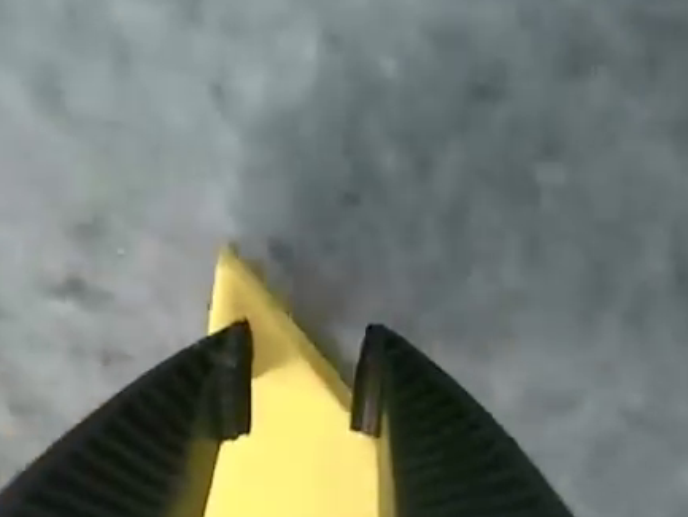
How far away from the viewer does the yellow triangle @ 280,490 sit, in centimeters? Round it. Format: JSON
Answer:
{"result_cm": 13}
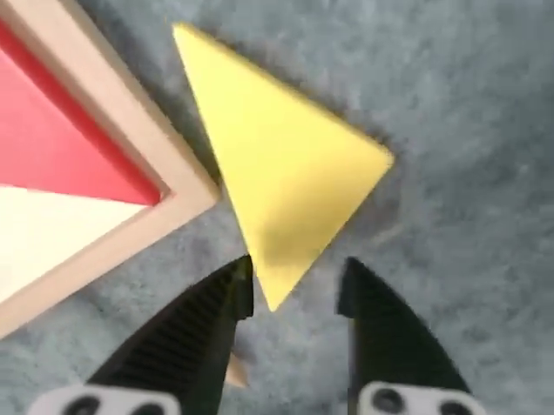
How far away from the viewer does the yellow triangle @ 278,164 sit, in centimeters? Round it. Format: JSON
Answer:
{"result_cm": 12}
